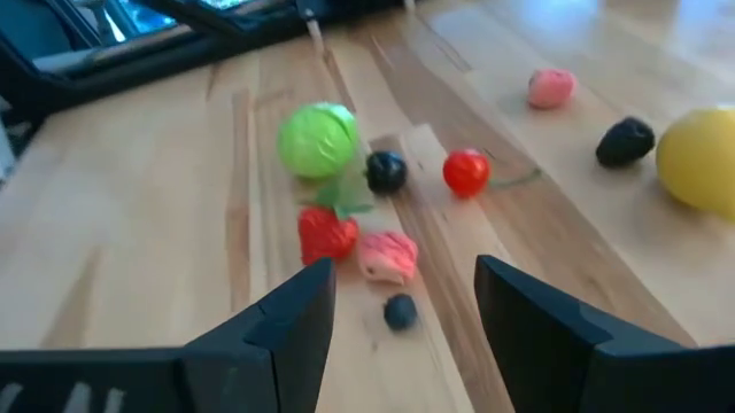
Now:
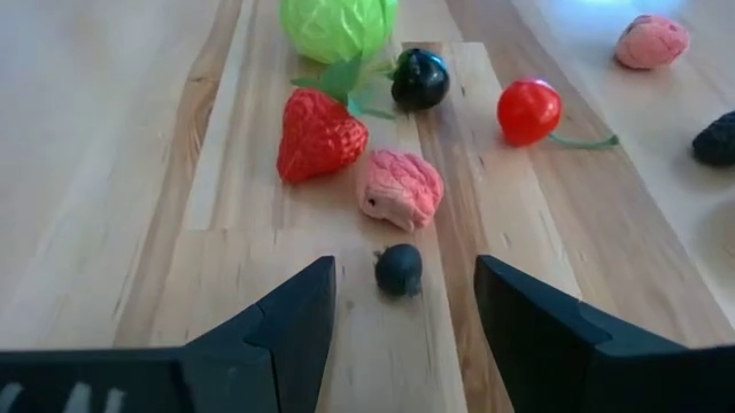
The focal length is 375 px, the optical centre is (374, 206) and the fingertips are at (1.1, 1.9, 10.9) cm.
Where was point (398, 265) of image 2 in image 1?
[398, 309]
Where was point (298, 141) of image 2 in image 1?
[312, 245]
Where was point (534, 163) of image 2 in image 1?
[482, 206]
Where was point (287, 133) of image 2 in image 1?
[303, 241]
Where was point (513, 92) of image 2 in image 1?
[451, 163]
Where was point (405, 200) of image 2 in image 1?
[390, 264]
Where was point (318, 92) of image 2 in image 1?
[315, 209]
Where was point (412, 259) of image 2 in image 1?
[407, 303]
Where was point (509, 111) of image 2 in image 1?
[452, 177]
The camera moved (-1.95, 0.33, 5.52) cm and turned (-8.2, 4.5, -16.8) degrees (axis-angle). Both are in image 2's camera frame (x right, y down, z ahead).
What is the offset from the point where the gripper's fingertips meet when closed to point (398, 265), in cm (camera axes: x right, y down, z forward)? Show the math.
In image 1: (398, 309)
Lens distortion: small
Corrected for the turn = (398, 309) rotated by (8.2, -4.5, 16.8) degrees = (346, 252)
Shift in x = 346 - 398 = -52 px
Pixels from centre = 346 - 374 = -28 px
Depth = (focal length · move right - pixels from centre · move ahead) / shift = (375 · (-1.95) - (-28) · 5.52) / (-52) = (-731.25 - (-154.56)) / (-52) = -576.69 / (-52) = 11.1 cm
Right of the camera = (x - centre x) · depth / focal length = (398 - 374) · 11.1 / 375 = 0.7 cm
Down from the camera = (y - centre y) · depth / focal length = (265 - 206) · 11.1 / 375 = 1.7 cm
Offset = (right, down, depth) - fingertips = (0.7, 1.7, 11.1) - (1.1, 1.9, 10.9) = (-0.4, -0.2, 0.2) cm
If I closed now, would that point be between the fingertips? yes
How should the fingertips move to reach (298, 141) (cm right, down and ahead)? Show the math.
In image 1: (312, 245)
Lens distortion: small
Corrected for the turn = (312, 245) rotated by (8.2, -4.5, 16.8) degrees = (281, 168)
Shift in y = 168 - 141 = 27 px
Pixels from centre = 168 - 206 = -38 px
Depth = (focal length · move down - pixels from centre · move ahead) / shift = (375 · 0.33 - (-38) · 5.52) / 27 = (123.75 - (-209.76)) / 27 = 333.51 / 27 = 12.4 cm
Right of the camera = (x - centre x) · depth / focal length = (298 - 374) · 12.4 / 375 = -2.5 cm
Down from the camera = (y - centre y) · depth / focal length = (141 - 206) · 12.4 / 375 = -2.1 cm
Offset = (right, down, depth) - fingertips = (-2.5, -2.1, 12.4) - (1.1, 1.9, 10.9) = (-3.6, -4.0, 1.5) cm
If I closed now, would that point be between the fingertips? no
